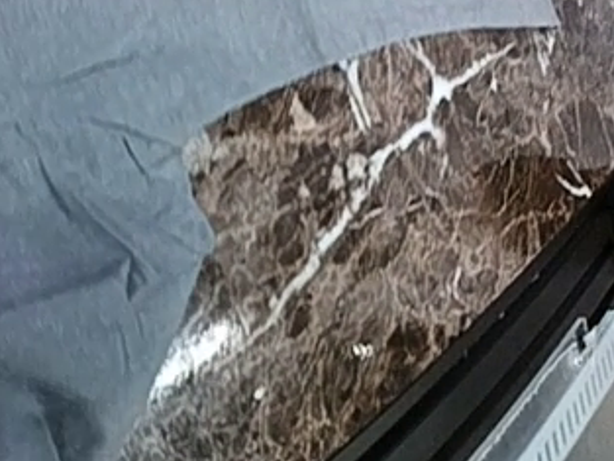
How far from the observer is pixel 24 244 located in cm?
17.0

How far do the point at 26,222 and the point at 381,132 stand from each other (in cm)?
17.0

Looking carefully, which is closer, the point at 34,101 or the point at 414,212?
the point at 34,101

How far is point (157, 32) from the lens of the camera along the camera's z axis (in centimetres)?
21.9

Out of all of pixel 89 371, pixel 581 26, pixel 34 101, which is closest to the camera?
pixel 89 371

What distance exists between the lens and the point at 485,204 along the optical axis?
13.79 inches

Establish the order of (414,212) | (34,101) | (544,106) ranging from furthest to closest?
(544,106), (414,212), (34,101)

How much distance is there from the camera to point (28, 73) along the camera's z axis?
18.3 cm

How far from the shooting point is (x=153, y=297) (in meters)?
0.18

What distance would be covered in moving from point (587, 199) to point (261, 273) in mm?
302

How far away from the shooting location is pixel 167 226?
204 mm

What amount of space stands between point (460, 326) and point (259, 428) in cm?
13.1

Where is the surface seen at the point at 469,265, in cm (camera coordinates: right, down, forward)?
(8.2, 1.7, 33.3)

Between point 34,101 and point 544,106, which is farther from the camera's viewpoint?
point 544,106

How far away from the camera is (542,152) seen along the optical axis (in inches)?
15.97

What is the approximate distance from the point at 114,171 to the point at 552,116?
0.32m

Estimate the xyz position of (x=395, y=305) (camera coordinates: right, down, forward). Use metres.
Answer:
(0.038, 0.032, 0.290)

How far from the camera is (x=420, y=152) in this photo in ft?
1.04

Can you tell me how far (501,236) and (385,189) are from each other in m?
0.10

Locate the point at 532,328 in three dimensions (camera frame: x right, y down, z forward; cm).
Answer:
(13.1, 5.5, 37.2)

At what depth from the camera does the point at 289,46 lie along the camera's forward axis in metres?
0.26

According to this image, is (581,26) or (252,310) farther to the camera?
(581,26)

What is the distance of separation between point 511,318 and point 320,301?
0.15m
